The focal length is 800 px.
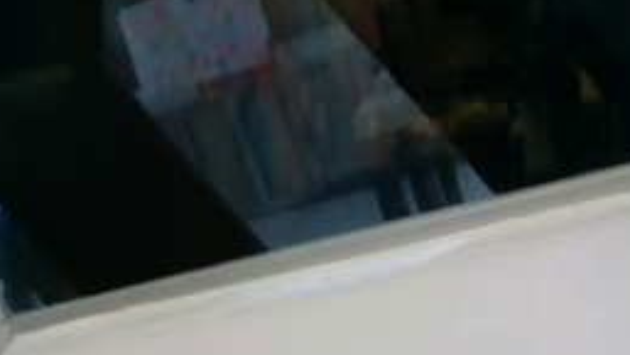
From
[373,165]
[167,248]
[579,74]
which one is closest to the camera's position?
[579,74]

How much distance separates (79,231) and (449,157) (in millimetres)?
358

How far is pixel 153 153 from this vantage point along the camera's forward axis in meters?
0.726

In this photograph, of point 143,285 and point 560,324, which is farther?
point 143,285

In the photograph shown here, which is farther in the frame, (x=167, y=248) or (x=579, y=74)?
(x=167, y=248)

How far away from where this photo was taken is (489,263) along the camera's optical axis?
2.150 ft

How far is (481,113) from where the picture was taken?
2.180 ft

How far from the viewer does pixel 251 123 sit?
701 millimetres

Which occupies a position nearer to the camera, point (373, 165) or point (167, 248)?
point (373, 165)

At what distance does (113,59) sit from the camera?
0.710 meters

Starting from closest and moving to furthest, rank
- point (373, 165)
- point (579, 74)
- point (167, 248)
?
1. point (579, 74)
2. point (373, 165)
3. point (167, 248)

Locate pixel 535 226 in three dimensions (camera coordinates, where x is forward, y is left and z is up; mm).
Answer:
(641, -175, -40)

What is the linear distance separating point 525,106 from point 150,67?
12.65 inches

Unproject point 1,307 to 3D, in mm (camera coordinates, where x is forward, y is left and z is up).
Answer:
(791, 321, -132)

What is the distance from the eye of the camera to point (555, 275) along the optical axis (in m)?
0.648

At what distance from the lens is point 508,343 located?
670 mm

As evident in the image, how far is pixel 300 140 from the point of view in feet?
2.288

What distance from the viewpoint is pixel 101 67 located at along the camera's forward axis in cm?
71.4

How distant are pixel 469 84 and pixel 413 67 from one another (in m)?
0.048

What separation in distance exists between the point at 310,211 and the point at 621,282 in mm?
264

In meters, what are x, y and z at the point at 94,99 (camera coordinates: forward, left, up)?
(0.724, 0.202, 0.071)

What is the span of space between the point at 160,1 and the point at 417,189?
27.4 centimetres

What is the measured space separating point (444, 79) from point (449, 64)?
0.041 ft
